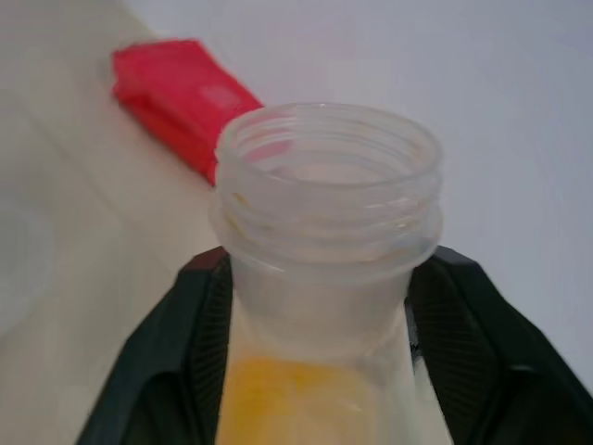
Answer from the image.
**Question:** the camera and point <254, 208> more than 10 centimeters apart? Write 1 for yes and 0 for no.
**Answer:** 0

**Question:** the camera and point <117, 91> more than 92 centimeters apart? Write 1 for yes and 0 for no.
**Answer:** 0

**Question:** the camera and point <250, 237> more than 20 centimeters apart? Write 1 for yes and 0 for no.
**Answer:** 0

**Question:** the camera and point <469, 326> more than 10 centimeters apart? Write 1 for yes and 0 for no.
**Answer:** 0

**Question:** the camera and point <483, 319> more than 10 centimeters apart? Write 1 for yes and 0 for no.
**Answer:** 0

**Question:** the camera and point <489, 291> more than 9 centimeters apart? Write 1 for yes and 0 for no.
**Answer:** 0

